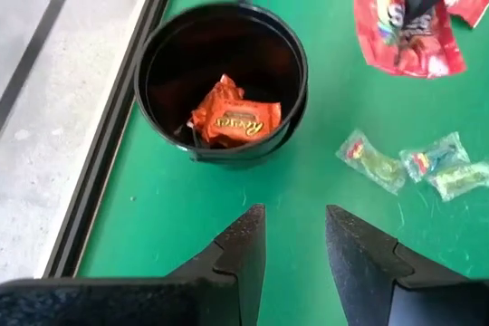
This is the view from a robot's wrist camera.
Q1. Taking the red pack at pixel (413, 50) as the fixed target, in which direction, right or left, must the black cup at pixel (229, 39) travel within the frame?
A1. right

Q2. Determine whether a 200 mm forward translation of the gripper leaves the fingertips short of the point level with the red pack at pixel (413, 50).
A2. no

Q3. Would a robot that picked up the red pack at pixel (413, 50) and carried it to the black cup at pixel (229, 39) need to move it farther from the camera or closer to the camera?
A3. farther

